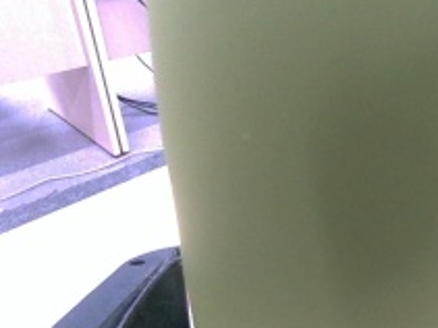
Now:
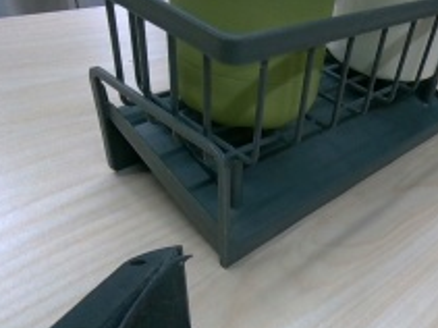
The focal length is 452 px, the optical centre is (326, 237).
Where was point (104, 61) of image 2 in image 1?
hidden
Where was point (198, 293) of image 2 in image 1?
out of view
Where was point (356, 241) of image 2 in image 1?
out of view
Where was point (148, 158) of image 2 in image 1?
out of view
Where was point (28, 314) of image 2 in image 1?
out of view
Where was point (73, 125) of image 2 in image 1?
out of view
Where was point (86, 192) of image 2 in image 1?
out of view
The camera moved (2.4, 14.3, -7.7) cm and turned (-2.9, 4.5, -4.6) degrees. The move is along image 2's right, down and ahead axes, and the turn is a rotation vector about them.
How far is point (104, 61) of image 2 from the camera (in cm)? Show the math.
Match in image 1: hidden, so can't triangulate
Depth ≈ 33.9 cm
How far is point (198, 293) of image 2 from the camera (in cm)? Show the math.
Match in image 1: out of view, so can't triangulate
Depth ≈ 19.6 cm
